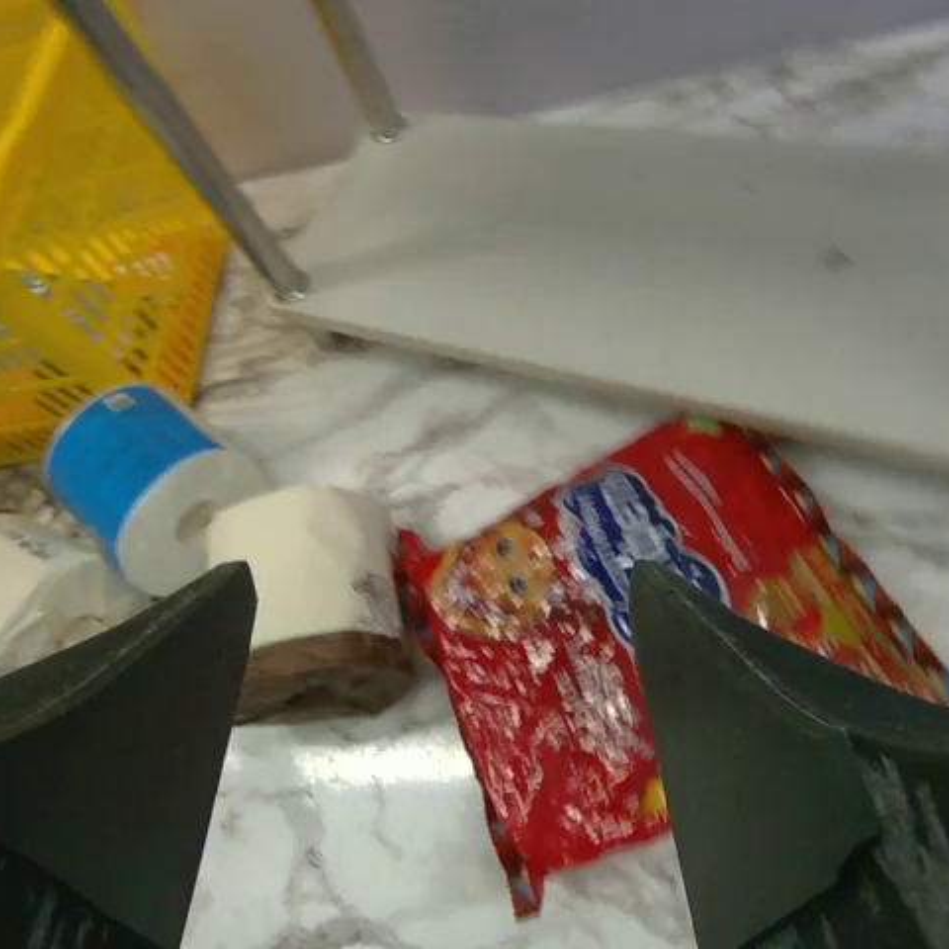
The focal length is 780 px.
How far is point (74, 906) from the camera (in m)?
0.081
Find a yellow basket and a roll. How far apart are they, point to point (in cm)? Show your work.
Yellow basket: pixel (26, 256), depth ≈ 45.8 cm
Roll: pixel (137, 465), depth ≈ 47.7 cm
Offset across the image ≈ 13.8 cm
Depth offset = 47.7 - 45.8 = 1.9 cm
Straight-line distance = sqrt(offset across the image^2 + depth offset^2) = sqrt(13.8^2 + 1.9^2) = 13.9 cm
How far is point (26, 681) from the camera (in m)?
0.090
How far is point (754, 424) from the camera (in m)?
0.427
